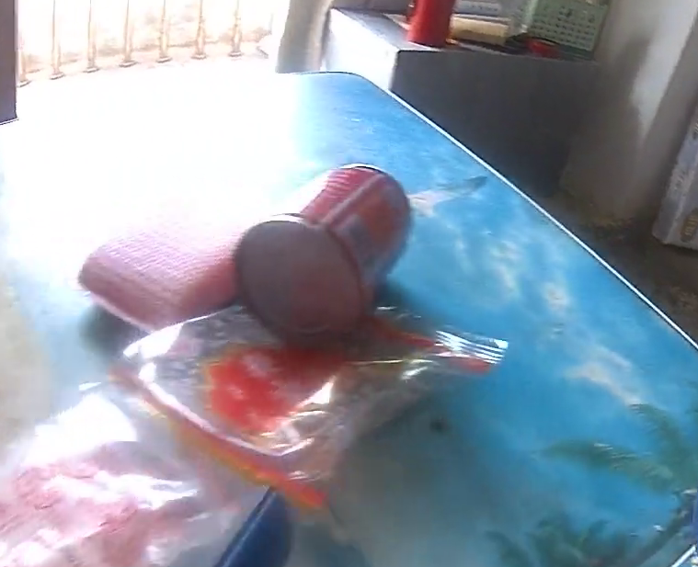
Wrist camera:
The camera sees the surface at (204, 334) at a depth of 254 mm.
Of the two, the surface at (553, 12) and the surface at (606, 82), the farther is the surface at (606, 82).
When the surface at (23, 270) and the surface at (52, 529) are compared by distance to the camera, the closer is the surface at (52, 529).
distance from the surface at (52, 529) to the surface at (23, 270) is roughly 203 mm
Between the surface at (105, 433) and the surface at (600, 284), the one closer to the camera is the surface at (105, 433).
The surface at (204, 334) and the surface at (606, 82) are 1430 mm apart.
